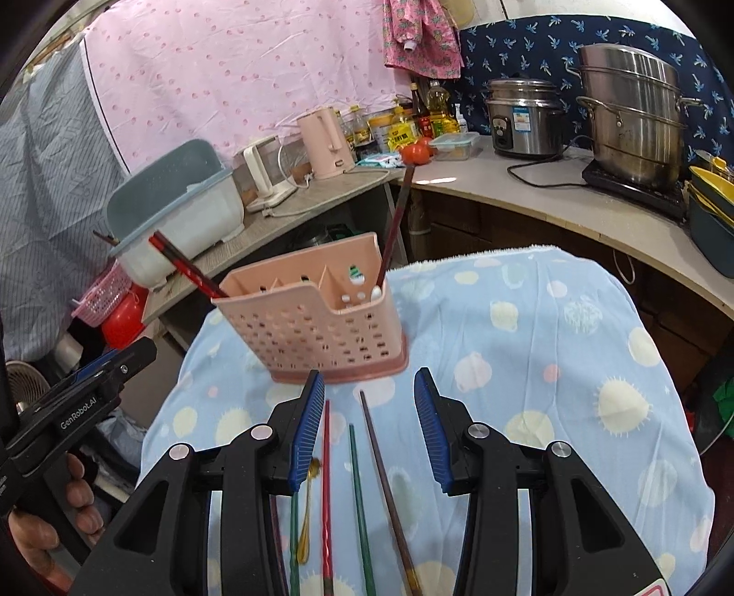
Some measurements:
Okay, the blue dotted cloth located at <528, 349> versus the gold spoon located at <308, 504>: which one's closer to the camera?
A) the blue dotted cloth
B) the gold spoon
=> B
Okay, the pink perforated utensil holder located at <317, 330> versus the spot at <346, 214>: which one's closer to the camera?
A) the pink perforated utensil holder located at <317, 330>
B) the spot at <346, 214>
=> A
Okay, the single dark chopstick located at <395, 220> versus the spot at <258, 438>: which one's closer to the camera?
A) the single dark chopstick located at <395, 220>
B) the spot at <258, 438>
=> B
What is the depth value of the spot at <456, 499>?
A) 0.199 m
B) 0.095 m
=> A
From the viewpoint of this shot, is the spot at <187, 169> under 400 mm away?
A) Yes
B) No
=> B
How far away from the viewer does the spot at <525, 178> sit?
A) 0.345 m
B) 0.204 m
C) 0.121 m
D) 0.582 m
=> D
